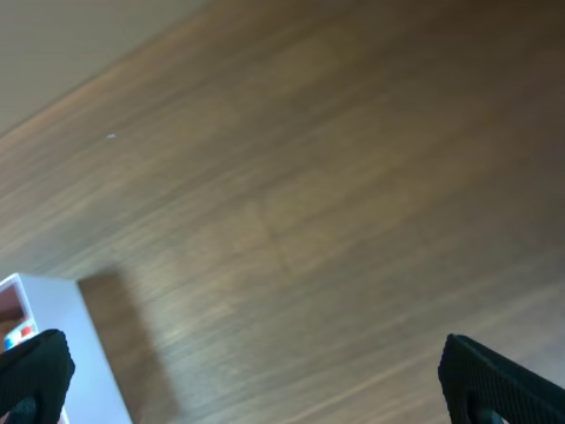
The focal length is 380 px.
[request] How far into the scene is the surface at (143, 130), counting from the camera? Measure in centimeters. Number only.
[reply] 49.0
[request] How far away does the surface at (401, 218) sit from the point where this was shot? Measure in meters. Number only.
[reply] 0.406
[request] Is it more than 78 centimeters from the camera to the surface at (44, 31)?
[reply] no
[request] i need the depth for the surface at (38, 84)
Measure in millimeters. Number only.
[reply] 496
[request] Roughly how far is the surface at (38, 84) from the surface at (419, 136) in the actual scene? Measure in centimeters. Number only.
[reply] 49.7
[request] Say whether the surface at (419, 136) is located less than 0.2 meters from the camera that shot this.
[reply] no
